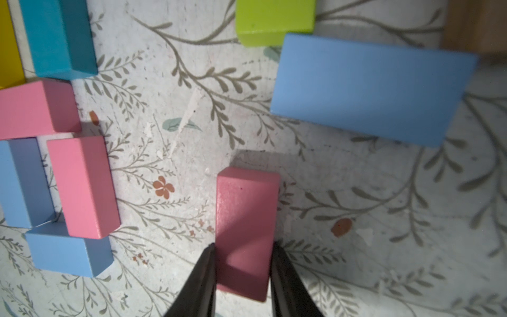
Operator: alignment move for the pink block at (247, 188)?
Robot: Move 0 mm left and 40 mm up to align with the pink block at (247, 188).
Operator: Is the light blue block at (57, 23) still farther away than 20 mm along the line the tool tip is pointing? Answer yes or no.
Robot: yes
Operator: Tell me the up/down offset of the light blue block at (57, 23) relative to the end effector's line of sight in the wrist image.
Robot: Target offset 104 mm up.
